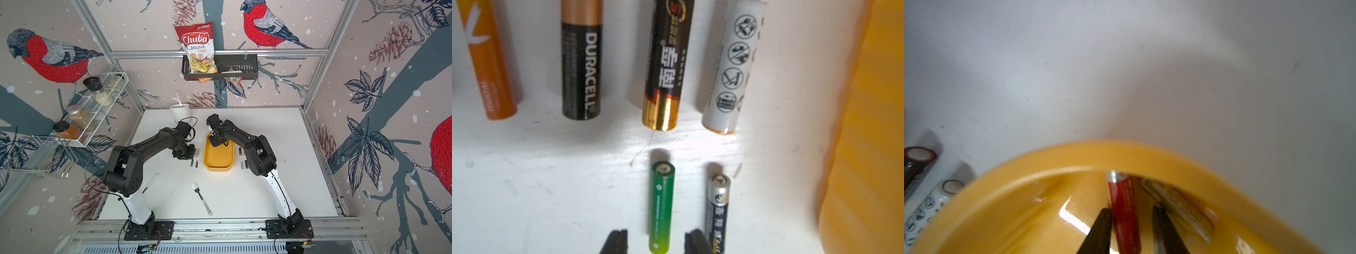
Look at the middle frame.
### I need the approach-axis distance from the fingertips to the batteries at (582, 46).
22 mm

### How far above or below the gripper's pointing line does the batteries at (582, 46) sit in the in-hand camera?
59 mm up

### how much to nudge the hand left or right for the batteries at (582, 46)
25 mm to the left

